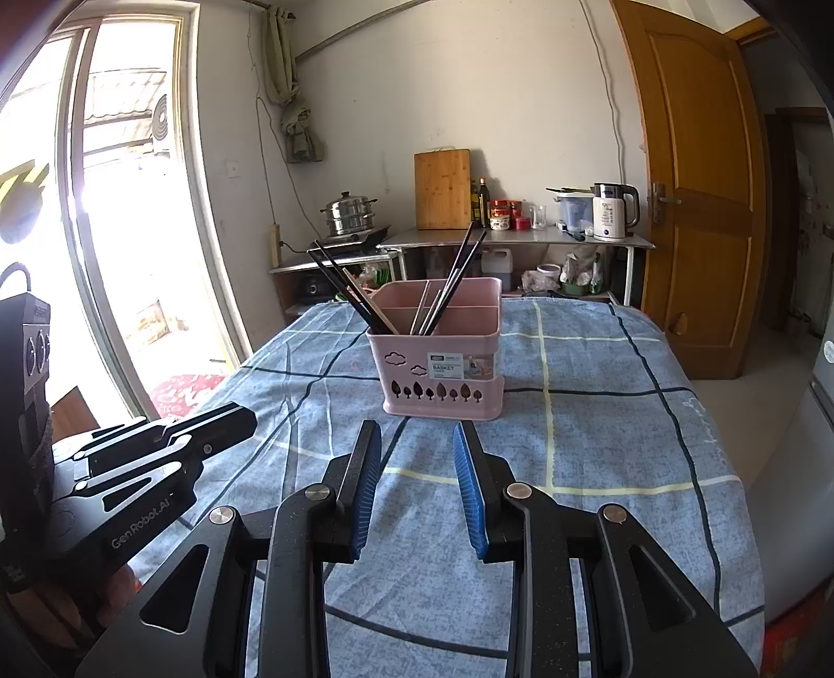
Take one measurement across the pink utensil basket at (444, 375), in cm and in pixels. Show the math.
Physical size ≈ 14.0 cm
Edge pixels: (372, 352), (498, 348)
Size in the image = sqrt((498 - 372)^2 + (352 - 348)^2) = 126 px
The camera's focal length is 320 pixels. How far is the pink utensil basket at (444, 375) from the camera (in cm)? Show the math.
Distance from the camera = focal length * physical size / size in the image = 320 * 14.0 / 126 = 35.6 cm
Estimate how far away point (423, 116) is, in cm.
140.8
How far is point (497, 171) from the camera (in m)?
1.455
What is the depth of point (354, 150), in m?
1.598
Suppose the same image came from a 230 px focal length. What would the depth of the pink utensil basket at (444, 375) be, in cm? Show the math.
Distance from the camera = focal length * physical size / size in the image = 230 * 14.0 / 126 = 25.6 cm
